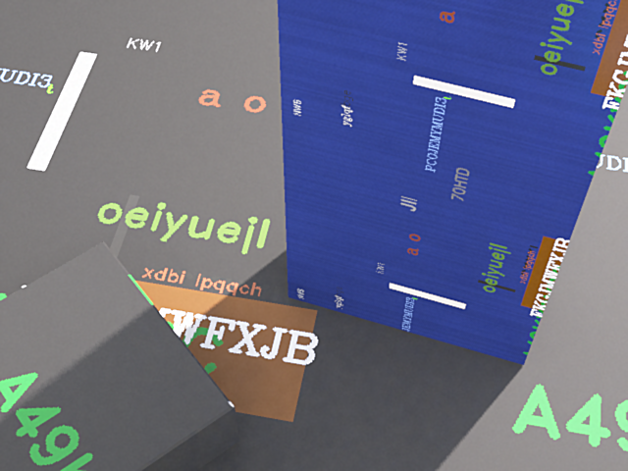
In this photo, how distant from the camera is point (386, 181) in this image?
298 millimetres

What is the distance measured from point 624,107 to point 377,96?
7.78 inches

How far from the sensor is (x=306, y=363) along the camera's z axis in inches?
14.05

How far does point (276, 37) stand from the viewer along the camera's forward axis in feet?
1.489

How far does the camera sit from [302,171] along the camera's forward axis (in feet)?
1.011

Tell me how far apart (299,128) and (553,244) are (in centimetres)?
8.3

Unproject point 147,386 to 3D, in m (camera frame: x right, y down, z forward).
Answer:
(-0.054, 0.049, 0.321)

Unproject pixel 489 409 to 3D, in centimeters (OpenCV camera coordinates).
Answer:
(6.1, 6.1, 34.7)

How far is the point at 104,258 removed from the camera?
0.350 metres

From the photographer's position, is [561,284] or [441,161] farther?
[561,284]

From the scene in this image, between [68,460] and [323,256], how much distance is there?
0.107 meters

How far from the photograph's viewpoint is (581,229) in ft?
1.285

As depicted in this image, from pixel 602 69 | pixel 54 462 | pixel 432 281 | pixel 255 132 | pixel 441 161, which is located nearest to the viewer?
pixel 602 69

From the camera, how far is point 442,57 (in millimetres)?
252

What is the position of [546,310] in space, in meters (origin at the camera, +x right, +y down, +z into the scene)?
(0.086, 0.028, 0.370)

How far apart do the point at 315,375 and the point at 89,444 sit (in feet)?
0.278

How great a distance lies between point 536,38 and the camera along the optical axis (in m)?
0.237

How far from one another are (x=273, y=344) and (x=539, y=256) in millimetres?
107

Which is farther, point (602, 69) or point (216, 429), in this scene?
point (216, 429)

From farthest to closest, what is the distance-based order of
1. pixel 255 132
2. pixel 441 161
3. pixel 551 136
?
pixel 255 132, pixel 441 161, pixel 551 136

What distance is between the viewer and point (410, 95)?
266 mm

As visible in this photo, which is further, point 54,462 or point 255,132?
point 255,132
